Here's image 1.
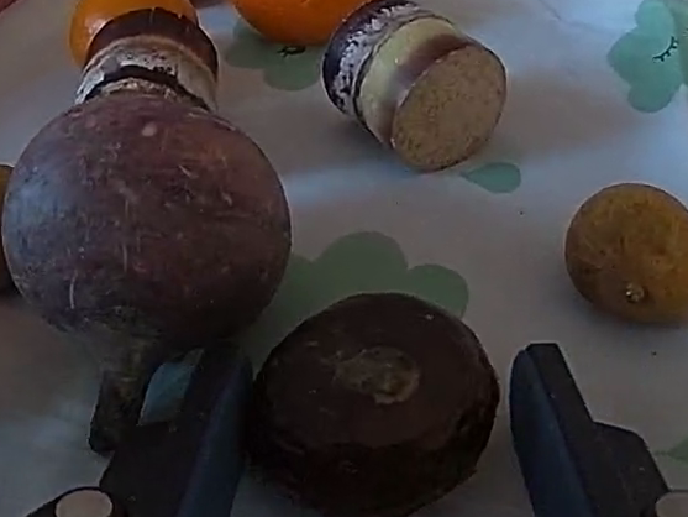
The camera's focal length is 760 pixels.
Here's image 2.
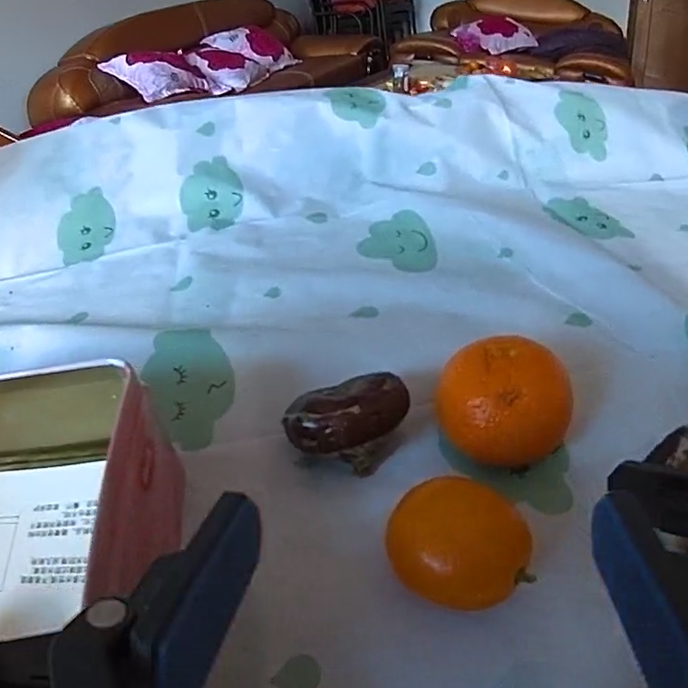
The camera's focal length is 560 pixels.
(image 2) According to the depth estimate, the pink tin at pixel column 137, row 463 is 0.138 m from the camera.
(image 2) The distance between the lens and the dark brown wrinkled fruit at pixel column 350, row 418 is 0.170 m.
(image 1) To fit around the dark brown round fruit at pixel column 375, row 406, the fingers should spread 0.035 m.
